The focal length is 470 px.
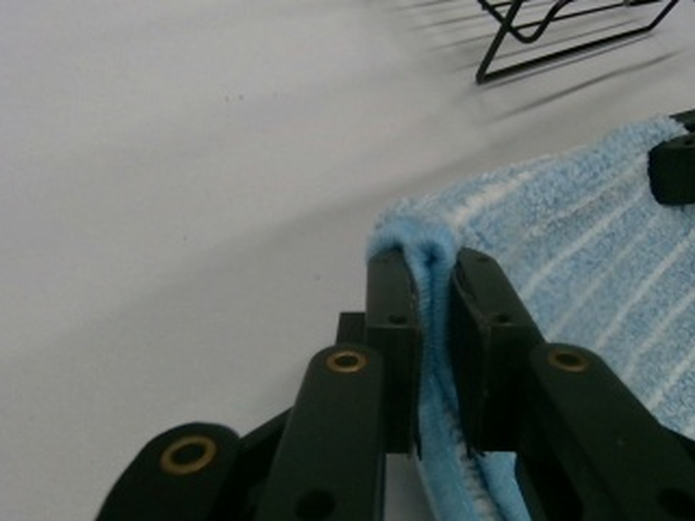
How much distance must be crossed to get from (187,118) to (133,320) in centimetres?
9.1

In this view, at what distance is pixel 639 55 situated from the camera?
0.320 m

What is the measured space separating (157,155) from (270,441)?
0.493 feet

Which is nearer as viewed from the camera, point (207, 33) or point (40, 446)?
point (40, 446)

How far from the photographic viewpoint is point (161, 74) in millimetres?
208

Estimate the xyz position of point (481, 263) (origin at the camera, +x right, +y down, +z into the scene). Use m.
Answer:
(0.026, 0.001, 0.092)

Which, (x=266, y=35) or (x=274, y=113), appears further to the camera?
(x=266, y=35)

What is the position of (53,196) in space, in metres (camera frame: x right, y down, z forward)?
(-0.101, -0.022, 0.168)

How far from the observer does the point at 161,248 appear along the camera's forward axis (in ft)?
0.546

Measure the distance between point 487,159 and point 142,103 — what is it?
0.511ft

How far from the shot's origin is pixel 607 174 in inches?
5.56

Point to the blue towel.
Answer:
(613,283)

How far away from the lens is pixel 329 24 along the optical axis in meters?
0.254

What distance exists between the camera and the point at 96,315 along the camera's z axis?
0.150 m

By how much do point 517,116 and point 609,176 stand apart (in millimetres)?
120

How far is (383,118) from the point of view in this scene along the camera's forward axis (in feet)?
0.739

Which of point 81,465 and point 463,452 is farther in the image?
point 81,465

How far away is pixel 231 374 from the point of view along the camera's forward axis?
0.150 metres
